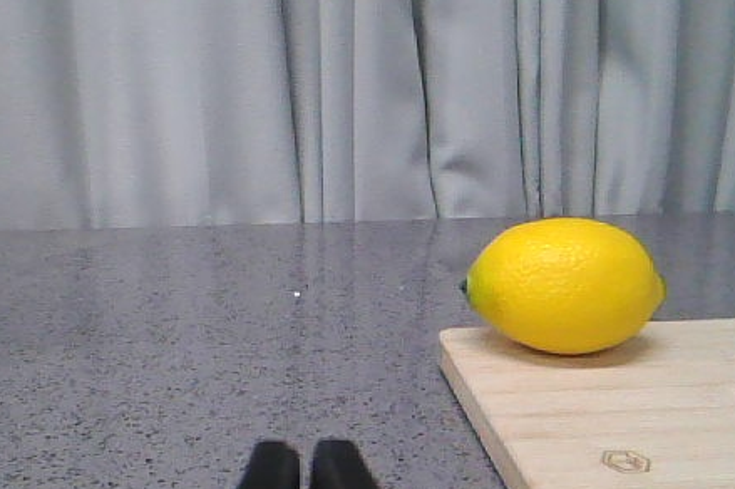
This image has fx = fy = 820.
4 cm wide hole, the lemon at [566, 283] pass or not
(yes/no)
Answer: No
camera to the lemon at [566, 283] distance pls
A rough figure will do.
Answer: 36 cm
